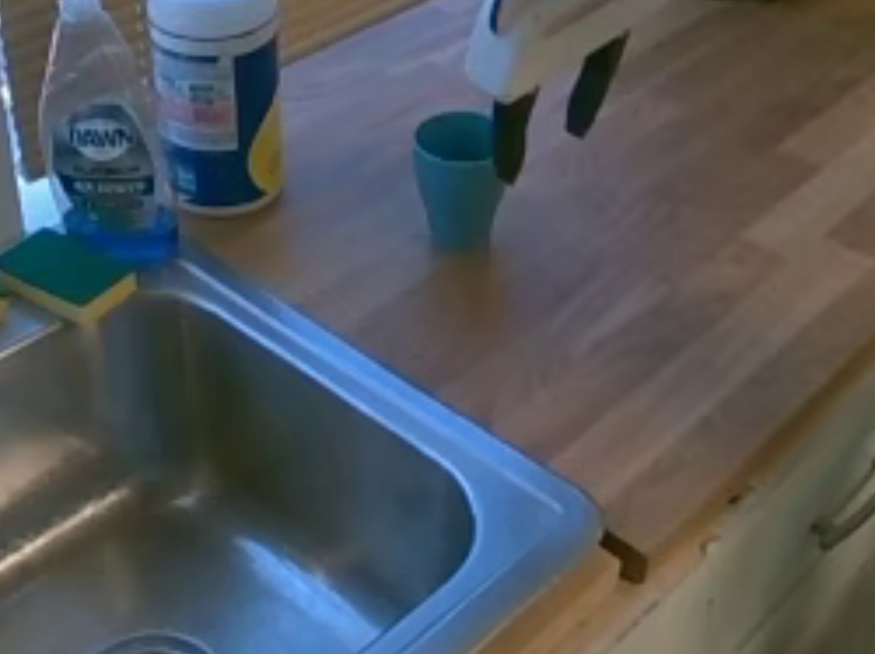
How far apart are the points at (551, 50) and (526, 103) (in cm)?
4.6
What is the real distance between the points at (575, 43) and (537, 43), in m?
0.052
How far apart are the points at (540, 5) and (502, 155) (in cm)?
15.1
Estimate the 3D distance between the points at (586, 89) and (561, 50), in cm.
11.5
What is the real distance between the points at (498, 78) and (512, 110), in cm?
6.5
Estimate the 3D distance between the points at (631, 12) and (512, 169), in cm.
13.5
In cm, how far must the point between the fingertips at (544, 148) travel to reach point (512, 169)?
5.1
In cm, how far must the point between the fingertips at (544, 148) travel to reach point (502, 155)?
5.3
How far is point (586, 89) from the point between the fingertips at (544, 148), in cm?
5.3
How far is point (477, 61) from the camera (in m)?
0.893
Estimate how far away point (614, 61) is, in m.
1.008
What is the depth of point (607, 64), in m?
1.003
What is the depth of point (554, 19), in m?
0.893
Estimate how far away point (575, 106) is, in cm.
103.9
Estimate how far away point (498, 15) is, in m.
0.863
